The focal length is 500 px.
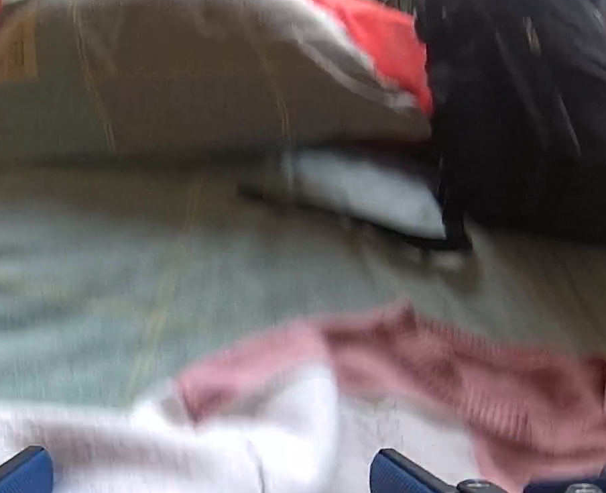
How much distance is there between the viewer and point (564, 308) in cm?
41.2

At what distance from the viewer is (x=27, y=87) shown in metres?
0.385

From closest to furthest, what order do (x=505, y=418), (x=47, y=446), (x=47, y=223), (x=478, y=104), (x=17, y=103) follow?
(x=47, y=446), (x=505, y=418), (x=47, y=223), (x=17, y=103), (x=478, y=104)

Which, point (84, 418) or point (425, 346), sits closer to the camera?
point (84, 418)

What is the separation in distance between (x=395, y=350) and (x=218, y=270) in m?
0.124

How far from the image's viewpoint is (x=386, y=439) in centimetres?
22.7

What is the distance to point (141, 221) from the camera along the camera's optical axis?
35.0 cm

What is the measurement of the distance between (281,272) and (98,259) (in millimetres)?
122

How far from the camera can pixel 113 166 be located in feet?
1.357

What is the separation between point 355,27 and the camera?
733mm

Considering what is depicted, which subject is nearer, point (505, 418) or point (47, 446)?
point (47, 446)

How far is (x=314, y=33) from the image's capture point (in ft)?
1.580

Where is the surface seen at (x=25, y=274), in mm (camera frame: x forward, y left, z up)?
(269, 167, -13)

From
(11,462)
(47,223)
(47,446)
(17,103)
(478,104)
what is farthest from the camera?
(478,104)

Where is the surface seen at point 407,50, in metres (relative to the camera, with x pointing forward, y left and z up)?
(0.683, -0.159, 0.288)

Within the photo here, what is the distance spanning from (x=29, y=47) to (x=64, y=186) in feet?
0.523

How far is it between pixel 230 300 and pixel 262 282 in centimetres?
3.2

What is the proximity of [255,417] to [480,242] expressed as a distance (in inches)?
13.55

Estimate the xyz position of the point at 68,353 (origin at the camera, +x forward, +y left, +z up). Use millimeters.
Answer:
(229, 119, -52)

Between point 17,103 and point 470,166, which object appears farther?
point 470,166

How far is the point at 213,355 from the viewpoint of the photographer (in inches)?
10.14

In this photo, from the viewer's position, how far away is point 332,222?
1.369 ft

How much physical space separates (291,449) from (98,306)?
0.506 ft
